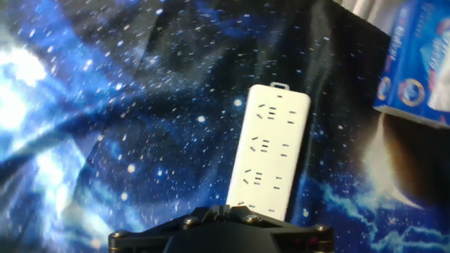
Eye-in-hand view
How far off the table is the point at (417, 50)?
39 mm.
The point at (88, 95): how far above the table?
0 mm.
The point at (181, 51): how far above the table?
0 mm.
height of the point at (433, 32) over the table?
42 mm.
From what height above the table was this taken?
417 mm.
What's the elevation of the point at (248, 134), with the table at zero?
24 mm.
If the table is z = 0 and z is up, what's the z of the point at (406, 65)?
39 mm.
